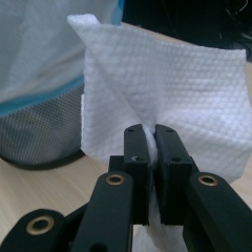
Question: What's the distance to pixel (184, 160) from the camera position in mm? Roughly is fine. Say it as you would aloud.
Answer: Seventy-four millimetres

Question: Could you estimate how far pixel (58, 93) is from the camera in mm? Roughly is fine. Say it as you would aloud.
Answer: One hundred seventy-nine millimetres

Question: Straight-line distance, pixel (42, 85) to pixel (172, 167) in mm? Roughly is fine. Say it as you would aloud.
Answer: One hundred twenty-six millimetres

Question: If you stretched a string from pixel (58, 93) straight to pixel (140, 98), how long would it be in mm? Roughly is fine. Say it as you would aloud.
Answer: Ninety-seven millimetres

Question: nearer the camera? pixel (172, 167) or pixel (40, 109)
Answer: Pixel (172, 167)

Question: How far away from the viewer does pixel (140, 98) sit in mm? Roughly is fine. Say it as you would aloud.
Answer: One hundred three millimetres

